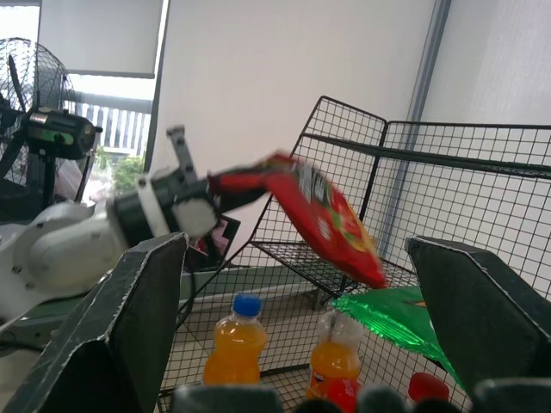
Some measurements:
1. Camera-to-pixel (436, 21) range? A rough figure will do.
roughly 81 cm
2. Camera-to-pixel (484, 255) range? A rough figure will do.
roughly 8 cm
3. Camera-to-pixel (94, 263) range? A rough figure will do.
roughly 25 cm
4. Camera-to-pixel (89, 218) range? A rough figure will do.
roughly 26 cm
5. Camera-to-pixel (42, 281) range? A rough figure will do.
roughly 24 cm
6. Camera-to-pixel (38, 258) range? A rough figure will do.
roughly 24 cm
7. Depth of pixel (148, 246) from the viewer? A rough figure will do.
roughly 8 cm
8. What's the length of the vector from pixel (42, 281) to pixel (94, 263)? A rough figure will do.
roughly 4 cm
